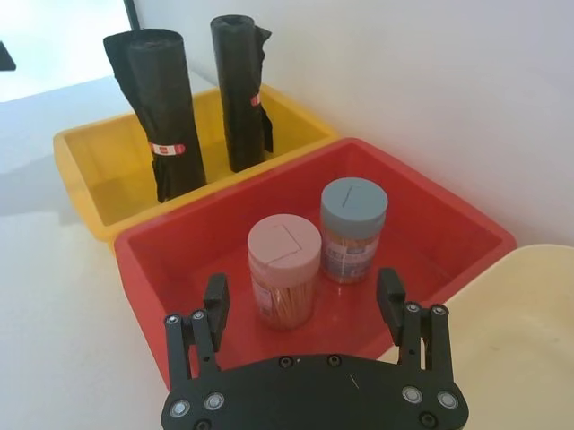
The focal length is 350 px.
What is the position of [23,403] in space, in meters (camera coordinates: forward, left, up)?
(0.242, 0.183, -0.131)

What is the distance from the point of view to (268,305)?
0.248 m

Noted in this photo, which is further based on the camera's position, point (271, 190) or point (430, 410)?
point (271, 190)

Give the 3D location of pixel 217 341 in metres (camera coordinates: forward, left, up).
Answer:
(0.145, 0.029, -0.053)

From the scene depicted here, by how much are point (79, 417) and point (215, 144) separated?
31.5 cm

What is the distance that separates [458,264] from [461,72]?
0.501 feet

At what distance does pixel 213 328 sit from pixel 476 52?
26.2 cm

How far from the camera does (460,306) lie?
21.8cm

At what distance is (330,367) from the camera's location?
0.367ft

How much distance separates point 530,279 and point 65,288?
0.369 m

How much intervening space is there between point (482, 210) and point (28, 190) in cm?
46.9

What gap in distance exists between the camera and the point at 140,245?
0.258m

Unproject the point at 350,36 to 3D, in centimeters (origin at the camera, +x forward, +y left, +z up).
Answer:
(34.5, -6.1, 17.6)

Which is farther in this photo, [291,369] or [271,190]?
[271,190]

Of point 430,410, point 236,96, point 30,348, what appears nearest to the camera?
point 430,410

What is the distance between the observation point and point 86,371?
0.254 m

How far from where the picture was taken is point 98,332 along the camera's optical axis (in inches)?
10.80

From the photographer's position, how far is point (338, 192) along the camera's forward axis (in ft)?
0.866

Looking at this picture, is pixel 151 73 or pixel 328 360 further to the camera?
pixel 151 73

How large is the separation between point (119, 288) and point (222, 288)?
0.184m

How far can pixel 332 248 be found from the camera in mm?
271

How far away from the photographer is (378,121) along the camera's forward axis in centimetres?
36.1

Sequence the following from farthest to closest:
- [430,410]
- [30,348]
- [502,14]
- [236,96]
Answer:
[236,96]
[30,348]
[502,14]
[430,410]
